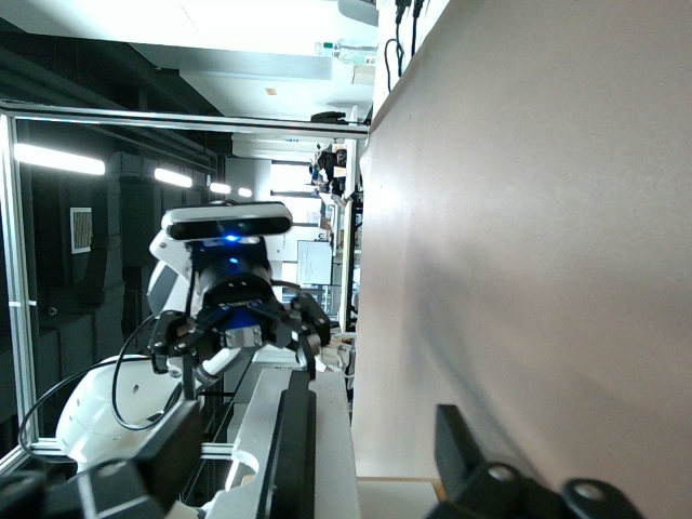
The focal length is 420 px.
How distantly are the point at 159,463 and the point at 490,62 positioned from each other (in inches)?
14.95

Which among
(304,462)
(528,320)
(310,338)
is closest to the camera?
(304,462)

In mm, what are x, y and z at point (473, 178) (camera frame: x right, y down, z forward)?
(115, -76, 387)

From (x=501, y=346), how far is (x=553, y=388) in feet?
0.240

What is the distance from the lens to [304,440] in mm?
237

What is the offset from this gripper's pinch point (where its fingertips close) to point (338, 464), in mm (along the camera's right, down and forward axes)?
(5, 58, 78)

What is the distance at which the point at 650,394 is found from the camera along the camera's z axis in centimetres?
16.6

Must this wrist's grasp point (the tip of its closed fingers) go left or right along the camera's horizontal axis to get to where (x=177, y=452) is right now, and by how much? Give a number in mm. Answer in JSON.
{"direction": "left", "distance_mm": 42}

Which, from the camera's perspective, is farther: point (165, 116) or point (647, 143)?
point (165, 116)

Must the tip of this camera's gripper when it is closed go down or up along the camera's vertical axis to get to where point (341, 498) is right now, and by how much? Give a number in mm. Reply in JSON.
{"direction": "down", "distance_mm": 65}

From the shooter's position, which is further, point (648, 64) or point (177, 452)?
point (648, 64)

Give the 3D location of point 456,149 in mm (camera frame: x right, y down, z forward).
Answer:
(114, -118, 440)

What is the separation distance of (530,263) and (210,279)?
28.3 cm

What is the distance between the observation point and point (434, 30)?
574 millimetres

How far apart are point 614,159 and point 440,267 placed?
287 millimetres

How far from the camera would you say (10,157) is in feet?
4.450

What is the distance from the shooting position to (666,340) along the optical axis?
16.0 centimetres

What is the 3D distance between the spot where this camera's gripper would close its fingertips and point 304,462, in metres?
0.082

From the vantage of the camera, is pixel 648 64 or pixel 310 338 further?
pixel 310 338

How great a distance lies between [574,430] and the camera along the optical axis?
0.214 metres

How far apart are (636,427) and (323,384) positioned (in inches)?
7.90

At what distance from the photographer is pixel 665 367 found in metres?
0.160

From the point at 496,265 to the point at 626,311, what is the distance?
0.143 m

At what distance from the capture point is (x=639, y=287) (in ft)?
0.576

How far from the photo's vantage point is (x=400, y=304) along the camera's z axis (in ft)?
2.289

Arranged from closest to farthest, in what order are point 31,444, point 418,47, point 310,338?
point 310,338
point 418,47
point 31,444

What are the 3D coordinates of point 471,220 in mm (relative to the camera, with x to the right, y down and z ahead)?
(113, -38, 384)
